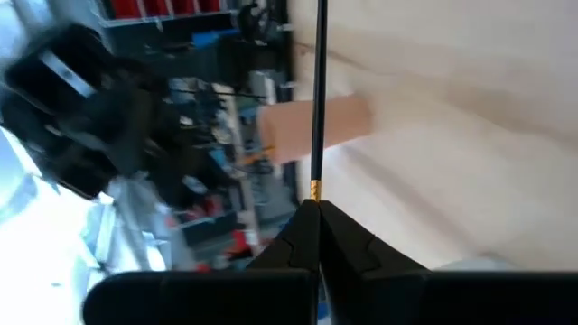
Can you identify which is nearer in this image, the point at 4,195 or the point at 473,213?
the point at 473,213

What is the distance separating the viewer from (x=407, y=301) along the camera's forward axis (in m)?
0.040

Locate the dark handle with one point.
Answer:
(318,91)

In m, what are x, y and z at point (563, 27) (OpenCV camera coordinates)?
(0.159, -0.081, 0.170)

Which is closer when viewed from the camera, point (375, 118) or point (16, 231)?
point (375, 118)

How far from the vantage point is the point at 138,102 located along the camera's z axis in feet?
0.751

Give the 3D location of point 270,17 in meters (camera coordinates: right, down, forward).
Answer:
(-0.039, -0.277, 0.546)

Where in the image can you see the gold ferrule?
(315, 190)

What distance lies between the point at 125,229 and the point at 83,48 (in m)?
4.006

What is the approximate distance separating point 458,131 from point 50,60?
1.057 ft

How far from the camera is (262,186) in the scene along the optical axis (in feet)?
14.735

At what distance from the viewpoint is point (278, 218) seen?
9.923 feet

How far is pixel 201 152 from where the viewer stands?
0.284 metres

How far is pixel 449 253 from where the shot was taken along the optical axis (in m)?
0.303

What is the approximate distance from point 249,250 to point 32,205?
7.480 feet

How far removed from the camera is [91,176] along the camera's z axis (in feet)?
0.854

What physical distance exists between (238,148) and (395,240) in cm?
181.9

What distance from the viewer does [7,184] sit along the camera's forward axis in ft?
9.081

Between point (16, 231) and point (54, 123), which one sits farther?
point (16, 231)
